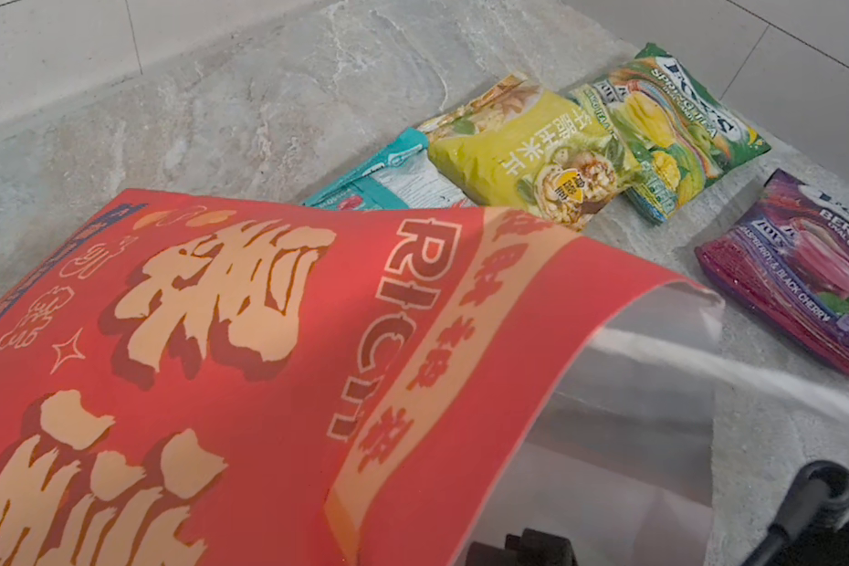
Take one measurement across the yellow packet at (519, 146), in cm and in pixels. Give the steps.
Physical size ≈ 12.9 cm
Opposite edges: (469, 102), (595, 213)
Size in pixels = √((595 - 469)² + (213 - 102)²) = 168 px
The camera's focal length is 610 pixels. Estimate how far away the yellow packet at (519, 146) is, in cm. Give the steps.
Distance = focal length × physical size / size in pixels = 610 × 12.9 / 168 = 46.8 cm
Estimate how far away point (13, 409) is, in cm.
19.3
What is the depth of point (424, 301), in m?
0.13
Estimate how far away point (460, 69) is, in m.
0.55
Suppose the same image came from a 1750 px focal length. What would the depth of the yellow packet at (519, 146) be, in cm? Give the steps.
Distance = focal length × physical size / size in pixels = 1750 × 12.9 / 168 = 134.4 cm
